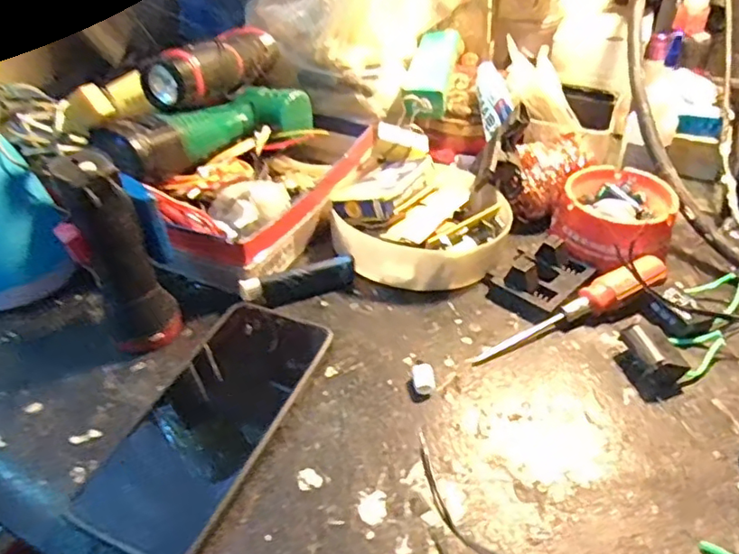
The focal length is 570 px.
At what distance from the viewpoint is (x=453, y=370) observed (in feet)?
1.160

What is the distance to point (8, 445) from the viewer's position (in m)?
0.328

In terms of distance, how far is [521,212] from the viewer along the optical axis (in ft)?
1.542

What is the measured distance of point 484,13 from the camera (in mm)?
581

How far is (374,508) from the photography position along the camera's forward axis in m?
0.289

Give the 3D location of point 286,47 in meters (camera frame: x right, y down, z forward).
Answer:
(-0.072, -0.201, 0.502)

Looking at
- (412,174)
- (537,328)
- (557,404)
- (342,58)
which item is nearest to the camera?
(557,404)

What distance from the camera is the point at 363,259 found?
41.2 cm

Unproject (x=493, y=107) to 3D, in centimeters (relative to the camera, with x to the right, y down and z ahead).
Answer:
(10.5, -14.3, 48.5)

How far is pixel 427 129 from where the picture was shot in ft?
1.729

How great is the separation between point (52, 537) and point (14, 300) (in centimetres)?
17.6

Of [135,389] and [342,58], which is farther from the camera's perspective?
[342,58]

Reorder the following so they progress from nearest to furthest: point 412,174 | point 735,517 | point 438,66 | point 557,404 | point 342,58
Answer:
1. point 735,517
2. point 557,404
3. point 412,174
4. point 342,58
5. point 438,66

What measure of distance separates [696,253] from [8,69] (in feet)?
2.294

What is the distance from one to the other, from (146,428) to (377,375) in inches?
5.44

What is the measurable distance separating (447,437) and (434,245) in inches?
5.29

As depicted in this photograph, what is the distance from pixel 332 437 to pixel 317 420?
0.050ft

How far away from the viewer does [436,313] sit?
39.6 cm

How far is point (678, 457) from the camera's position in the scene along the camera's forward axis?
308 mm

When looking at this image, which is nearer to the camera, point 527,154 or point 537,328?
point 537,328

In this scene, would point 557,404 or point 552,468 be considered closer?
point 552,468

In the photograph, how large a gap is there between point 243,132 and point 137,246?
0.152 meters

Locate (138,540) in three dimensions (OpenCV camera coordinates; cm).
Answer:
(-11.3, 12.9, 28.1)
